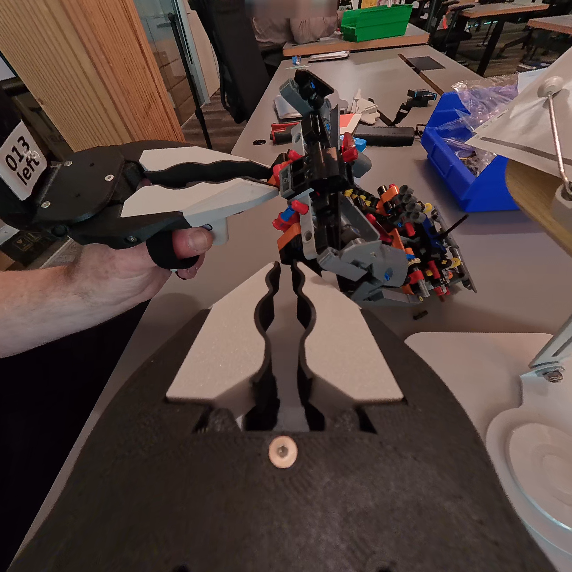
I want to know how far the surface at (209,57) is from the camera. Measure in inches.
Roughly 147.8in
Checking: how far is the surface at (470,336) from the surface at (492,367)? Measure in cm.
Roughly 3.2cm
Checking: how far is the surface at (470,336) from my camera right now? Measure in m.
Roughly 0.244m
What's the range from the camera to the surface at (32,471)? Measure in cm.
Roughly 23.4cm
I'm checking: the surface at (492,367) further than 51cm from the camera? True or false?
False
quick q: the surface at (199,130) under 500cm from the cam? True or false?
True
